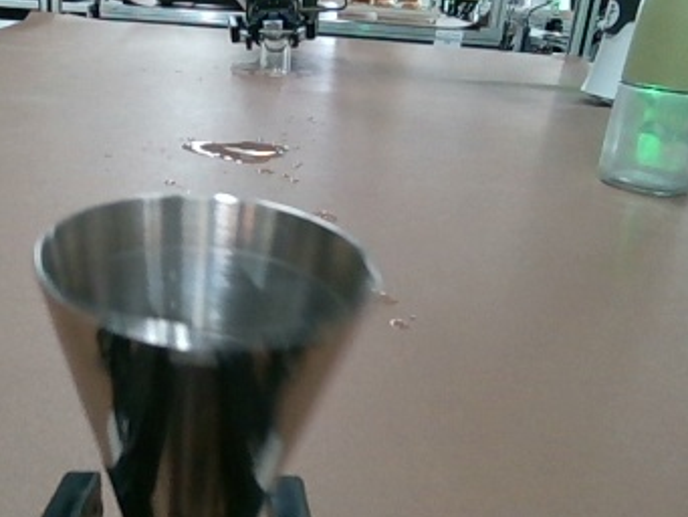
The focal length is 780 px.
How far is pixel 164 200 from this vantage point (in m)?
0.140

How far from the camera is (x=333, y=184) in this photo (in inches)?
23.69

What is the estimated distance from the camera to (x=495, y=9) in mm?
2393

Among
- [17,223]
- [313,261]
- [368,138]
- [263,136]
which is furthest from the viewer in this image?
[368,138]

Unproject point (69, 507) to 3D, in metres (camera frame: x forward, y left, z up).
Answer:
(0.140, 0.051, -0.046)

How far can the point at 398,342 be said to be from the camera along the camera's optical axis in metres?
0.364

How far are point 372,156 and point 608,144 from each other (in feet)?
0.647

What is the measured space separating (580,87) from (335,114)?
58.7 centimetres

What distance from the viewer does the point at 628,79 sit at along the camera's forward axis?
0.682 m

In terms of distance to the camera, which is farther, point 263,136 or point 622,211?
point 263,136

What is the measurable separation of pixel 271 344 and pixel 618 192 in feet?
2.032

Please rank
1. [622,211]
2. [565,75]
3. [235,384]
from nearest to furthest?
[235,384], [622,211], [565,75]

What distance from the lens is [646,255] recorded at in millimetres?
527

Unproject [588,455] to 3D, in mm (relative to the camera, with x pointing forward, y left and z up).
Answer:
(298, -87, -71)

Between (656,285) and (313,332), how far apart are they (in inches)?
16.16

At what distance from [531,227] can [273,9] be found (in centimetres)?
72.4

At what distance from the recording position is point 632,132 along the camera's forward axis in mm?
678

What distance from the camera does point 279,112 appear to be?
0.854 meters

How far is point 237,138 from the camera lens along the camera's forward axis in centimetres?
71.5

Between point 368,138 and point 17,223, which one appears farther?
point 368,138

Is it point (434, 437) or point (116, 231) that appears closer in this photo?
point (116, 231)

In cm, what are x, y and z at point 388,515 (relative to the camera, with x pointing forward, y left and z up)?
(24.9, -1.3, -8.0)

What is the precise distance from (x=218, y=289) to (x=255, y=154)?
1.777 feet
